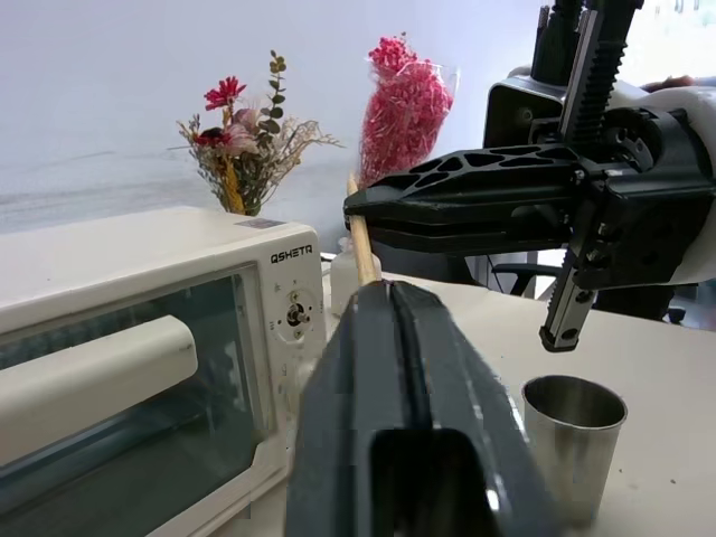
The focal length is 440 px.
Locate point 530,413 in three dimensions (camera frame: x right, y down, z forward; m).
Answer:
(0.119, 0.100, 0.300)

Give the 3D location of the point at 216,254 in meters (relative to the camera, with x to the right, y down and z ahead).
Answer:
(-0.077, -0.008, 0.243)

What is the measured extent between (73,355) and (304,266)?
0.459ft

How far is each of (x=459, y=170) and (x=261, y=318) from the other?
7.26 inches

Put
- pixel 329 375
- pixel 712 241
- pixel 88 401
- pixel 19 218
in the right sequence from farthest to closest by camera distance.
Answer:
pixel 19 218 > pixel 88 401 > pixel 712 241 > pixel 329 375

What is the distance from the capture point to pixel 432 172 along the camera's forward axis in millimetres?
137

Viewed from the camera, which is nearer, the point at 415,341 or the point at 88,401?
the point at 415,341

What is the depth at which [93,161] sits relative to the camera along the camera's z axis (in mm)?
629

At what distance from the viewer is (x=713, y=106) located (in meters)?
0.128

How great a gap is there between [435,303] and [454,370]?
0.71 inches

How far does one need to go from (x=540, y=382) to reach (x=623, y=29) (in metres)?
0.244

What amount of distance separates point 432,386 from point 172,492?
270 mm

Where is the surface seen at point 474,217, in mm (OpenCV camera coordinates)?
(36, -15, 134)

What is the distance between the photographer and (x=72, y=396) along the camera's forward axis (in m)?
0.172

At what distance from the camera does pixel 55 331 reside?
19.7 centimetres

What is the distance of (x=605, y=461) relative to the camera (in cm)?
28.1

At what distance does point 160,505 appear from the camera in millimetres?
263

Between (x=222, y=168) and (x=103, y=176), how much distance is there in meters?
0.183

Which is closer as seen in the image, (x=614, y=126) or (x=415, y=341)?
(x=415, y=341)

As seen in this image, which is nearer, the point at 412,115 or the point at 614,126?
the point at 614,126

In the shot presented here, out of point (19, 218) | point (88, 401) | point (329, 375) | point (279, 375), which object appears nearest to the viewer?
point (329, 375)

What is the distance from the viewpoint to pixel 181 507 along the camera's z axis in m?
0.269

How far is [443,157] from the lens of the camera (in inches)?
5.60
